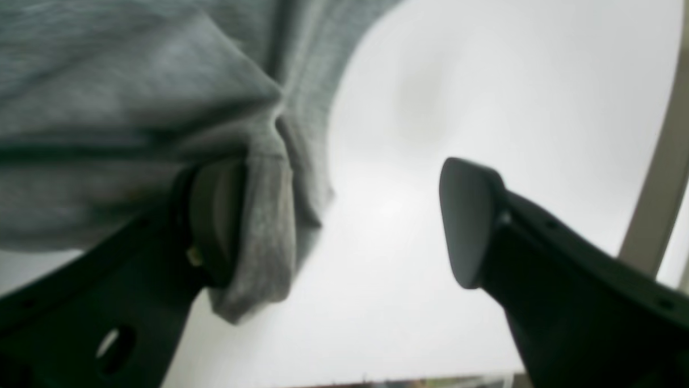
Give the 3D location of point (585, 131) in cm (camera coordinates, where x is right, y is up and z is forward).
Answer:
(22.2, 5.8, 28.2)

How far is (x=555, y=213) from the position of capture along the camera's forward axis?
29.1 cm

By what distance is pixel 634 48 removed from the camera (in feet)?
0.928

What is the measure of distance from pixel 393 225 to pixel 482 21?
0.159 m

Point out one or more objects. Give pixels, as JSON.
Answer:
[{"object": "T-shirt", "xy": [268, 228]}]

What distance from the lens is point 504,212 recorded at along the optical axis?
0.236 ft

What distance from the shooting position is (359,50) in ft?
0.631

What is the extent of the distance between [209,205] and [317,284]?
0.504 ft

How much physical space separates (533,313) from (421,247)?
17.7 cm

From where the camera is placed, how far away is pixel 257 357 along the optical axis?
0.210m

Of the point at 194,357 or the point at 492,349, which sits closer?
the point at 194,357

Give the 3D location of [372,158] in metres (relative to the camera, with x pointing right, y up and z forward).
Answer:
(0.019, 0.024, 0.212)

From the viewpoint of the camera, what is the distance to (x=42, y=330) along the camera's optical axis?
48 millimetres

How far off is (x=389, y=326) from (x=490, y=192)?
20.0cm

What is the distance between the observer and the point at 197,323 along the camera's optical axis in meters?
0.191

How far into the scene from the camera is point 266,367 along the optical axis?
214mm

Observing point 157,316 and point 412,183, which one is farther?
point 412,183
